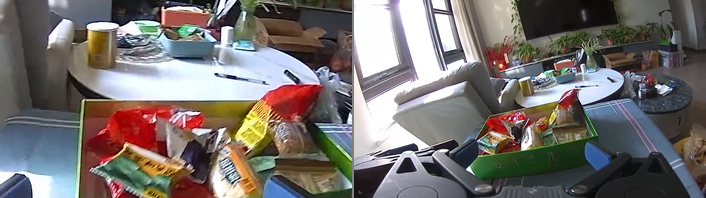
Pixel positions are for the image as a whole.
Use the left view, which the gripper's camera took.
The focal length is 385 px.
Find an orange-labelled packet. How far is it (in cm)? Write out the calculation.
Location: (235, 173)
Opposite edges: (210, 186), (250, 165)
Size in the image = √((250 - 210)² + (186 - 165)²) = 45 px
Physical size ≈ 3.9 cm
Distance from the camera = focal length · physical size / size in the image = 385 · 3.9 / 45 = 33.4 cm
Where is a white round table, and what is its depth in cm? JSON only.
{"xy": [196, 74], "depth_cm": 100.8}
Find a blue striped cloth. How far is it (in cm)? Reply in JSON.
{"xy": [24, 156], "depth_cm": 43.3}
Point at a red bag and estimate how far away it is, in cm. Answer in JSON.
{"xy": [136, 125], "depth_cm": 37.9}
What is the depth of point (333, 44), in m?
2.445
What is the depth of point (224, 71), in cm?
104.4
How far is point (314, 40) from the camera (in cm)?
227.0
